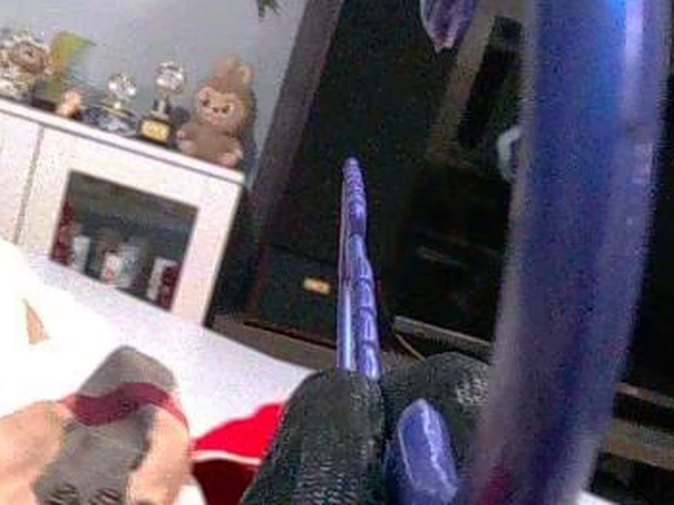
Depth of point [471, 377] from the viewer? I'd estimate 3.0 in.
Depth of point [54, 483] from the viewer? I'd estimate 10.8 in.
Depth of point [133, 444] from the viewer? I'd estimate 12.1 in.
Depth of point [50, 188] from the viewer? I'd estimate 55.9 in.
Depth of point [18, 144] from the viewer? I'd estimate 55.3 in.
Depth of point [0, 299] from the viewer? I'd estimate 14.8 in.
